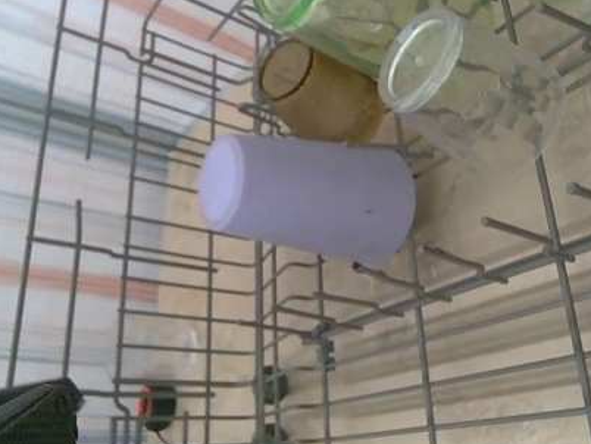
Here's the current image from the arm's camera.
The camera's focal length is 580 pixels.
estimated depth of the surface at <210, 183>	14.4 in.
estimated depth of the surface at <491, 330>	14.4 in.
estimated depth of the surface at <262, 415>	18.4 in.
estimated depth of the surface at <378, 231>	15.2 in.
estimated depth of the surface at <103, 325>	35.3 in.
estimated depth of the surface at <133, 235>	38.1 in.
